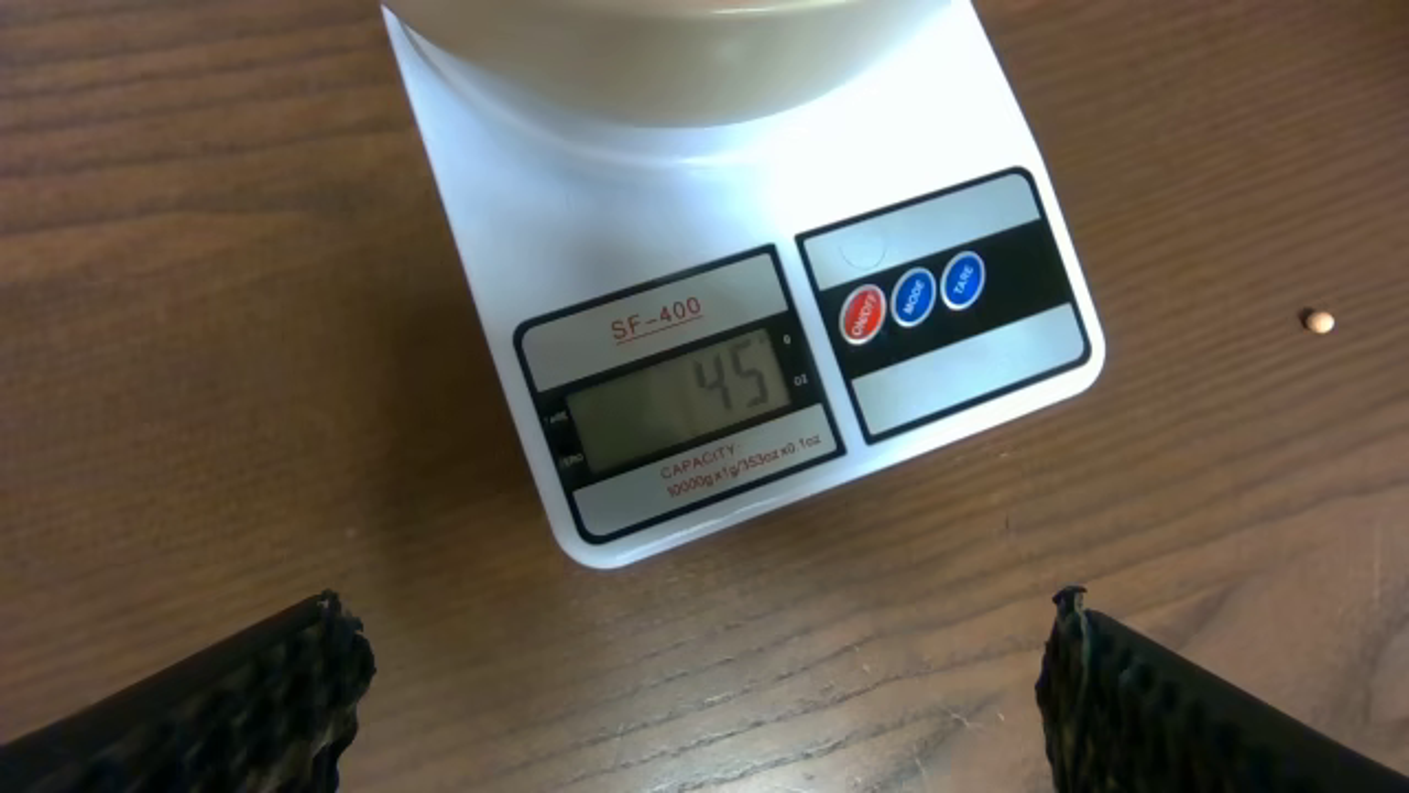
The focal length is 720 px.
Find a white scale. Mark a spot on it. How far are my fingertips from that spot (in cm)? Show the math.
Where the fingertips would meet: pixel (702, 650), depth ≈ 9.5 cm
White scale: pixel (780, 287), depth ≈ 17.5 cm
Forward = object depth - fingertip depth = 17.5 - 9.5 = 8.0 cm
Right of the fingertips ≈ 1.8 cm
Down from the fingertips ≈ -6.1 cm
Distance = √(forward² + right² + down²) = √(8.0² + 1.8² + (-6.1)²) = 10.2 cm
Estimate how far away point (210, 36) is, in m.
0.195
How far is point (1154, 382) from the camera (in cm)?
20.3
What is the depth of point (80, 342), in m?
0.178
